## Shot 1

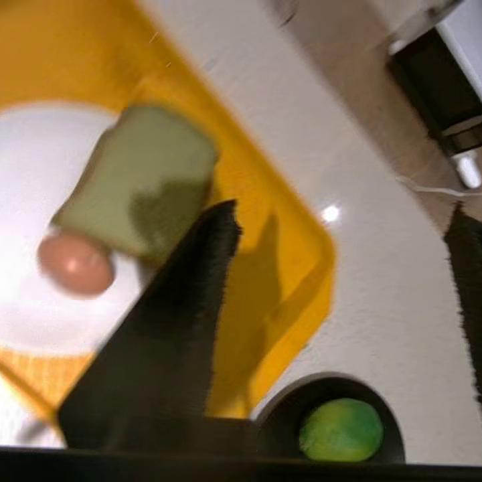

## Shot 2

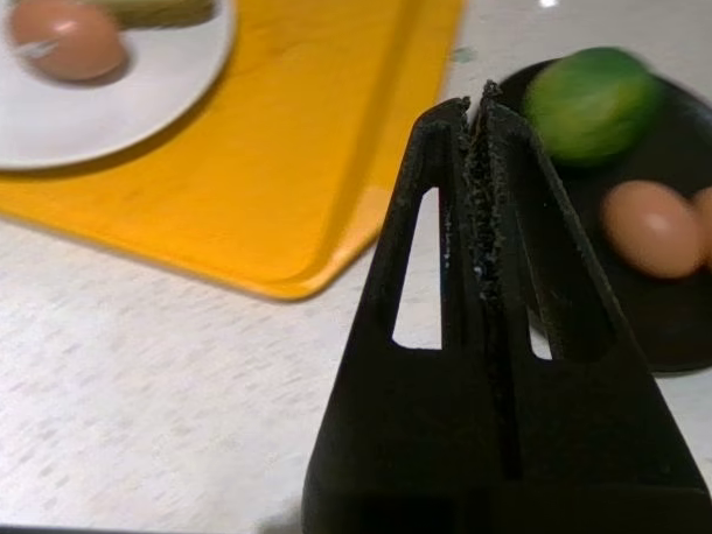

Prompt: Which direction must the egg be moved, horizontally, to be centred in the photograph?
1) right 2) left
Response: 2

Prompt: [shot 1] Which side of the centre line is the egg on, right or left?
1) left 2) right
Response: 1

